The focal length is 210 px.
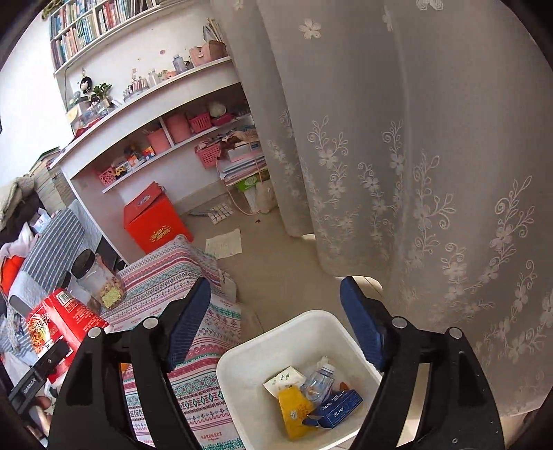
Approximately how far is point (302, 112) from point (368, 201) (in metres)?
0.23

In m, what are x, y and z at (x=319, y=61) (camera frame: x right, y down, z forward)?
(0.069, -0.271, 0.268)

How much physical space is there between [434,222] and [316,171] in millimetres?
274

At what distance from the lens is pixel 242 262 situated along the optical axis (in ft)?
2.82

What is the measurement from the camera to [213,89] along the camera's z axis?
26.89 inches

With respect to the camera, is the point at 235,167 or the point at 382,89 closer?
the point at 382,89

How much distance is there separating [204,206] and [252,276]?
706 millimetres

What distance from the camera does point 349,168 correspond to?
1.281 feet

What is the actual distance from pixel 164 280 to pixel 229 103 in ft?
2.91

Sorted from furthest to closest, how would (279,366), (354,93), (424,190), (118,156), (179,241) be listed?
(118,156) → (179,241) → (279,366) → (354,93) → (424,190)

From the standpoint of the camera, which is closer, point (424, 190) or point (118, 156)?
point (424, 190)

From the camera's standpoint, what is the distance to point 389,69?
21.8cm

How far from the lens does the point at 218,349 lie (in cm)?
35.4

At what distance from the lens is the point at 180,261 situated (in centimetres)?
53.8

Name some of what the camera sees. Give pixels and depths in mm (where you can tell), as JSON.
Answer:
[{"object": "lace curtain", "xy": [432, 173]}, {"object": "crushed plastic bottle", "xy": [320, 381], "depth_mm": 384}, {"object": "white wrapper", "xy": [283, 381], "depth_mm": 394}, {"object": "white bin", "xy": [304, 329], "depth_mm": 350}, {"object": "yellow packet", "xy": [294, 412]}, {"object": "blue box", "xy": [340, 407]}]

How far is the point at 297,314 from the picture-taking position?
0.62 metres

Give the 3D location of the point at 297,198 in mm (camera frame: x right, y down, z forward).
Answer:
(69, -94, 718)

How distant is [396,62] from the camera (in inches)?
7.86
